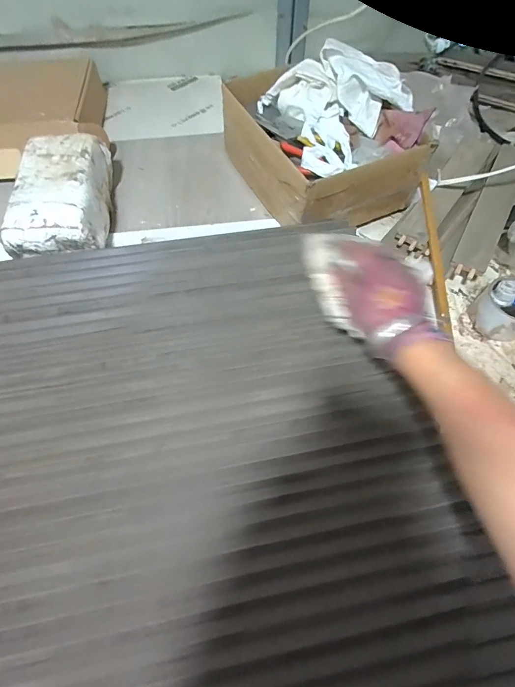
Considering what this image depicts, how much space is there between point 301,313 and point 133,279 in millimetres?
244

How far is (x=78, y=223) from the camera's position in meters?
0.50

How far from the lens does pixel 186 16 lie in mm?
816

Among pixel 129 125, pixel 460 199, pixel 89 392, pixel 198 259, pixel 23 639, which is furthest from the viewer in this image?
pixel 129 125

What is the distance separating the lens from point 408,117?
58.1cm

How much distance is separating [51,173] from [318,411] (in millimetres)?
526

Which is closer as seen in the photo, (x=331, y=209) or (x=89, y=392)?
(x=89, y=392)

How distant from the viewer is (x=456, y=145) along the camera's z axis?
698 mm

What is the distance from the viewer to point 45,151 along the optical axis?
22.18 inches

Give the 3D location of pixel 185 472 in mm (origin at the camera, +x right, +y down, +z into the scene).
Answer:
(-75, 136, 371)

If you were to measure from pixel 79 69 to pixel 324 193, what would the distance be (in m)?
0.71

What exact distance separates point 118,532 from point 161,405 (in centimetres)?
13.3

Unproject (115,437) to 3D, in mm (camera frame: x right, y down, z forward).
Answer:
(-157, 104, 390)

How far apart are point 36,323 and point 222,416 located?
28.3 centimetres

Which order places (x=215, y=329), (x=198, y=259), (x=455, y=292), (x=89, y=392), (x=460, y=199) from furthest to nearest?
1. (x=460, y=199)
2. (x=455, y=292)
3. (x=198, y=259)
4. (x=215, y=329)
5. (x=89, y=392)

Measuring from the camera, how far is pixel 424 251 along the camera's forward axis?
23.24 inches

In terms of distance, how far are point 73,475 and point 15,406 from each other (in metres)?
0.12

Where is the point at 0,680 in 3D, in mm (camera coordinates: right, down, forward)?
(-211, 277, 289)

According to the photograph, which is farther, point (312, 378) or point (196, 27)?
point (196, 27)

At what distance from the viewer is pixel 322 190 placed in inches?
20.47

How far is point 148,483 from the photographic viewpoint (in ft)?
1.20

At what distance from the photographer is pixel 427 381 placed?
0.30 metres

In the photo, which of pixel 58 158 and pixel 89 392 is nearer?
pixel 89 392
